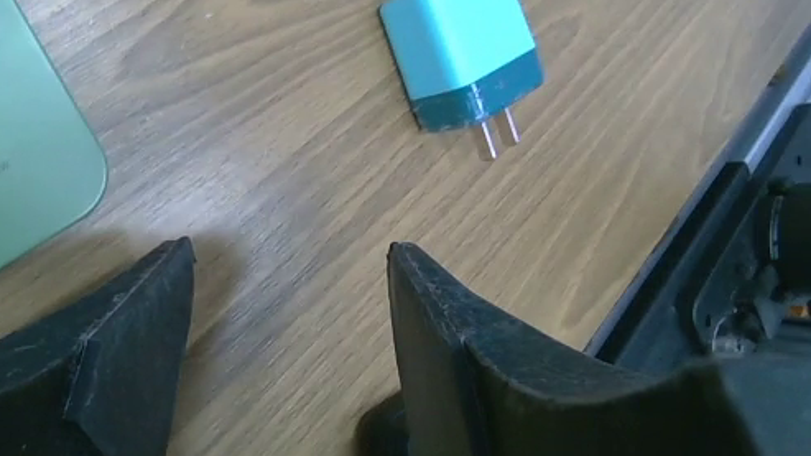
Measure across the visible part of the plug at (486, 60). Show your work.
Physical span: about 4.4 cm
Endpoints: (406, 90), (535, 43)
Span in the image = sqrt((535 - 406)^2 + (90 - 43)^2) = 137 px
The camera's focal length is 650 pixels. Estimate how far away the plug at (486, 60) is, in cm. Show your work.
Distance from the camera = focal length * physical span / span in the image = 650 * 4.4 / 137 = 20.9 cm
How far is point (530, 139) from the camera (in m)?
0.248
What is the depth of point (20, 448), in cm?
6.7
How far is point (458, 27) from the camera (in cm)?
19.1
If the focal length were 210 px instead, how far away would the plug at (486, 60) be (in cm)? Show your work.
Distance from the camera = focal length * physical span / span in the image = 210 * 4.4 / 137 = 6.7 cm
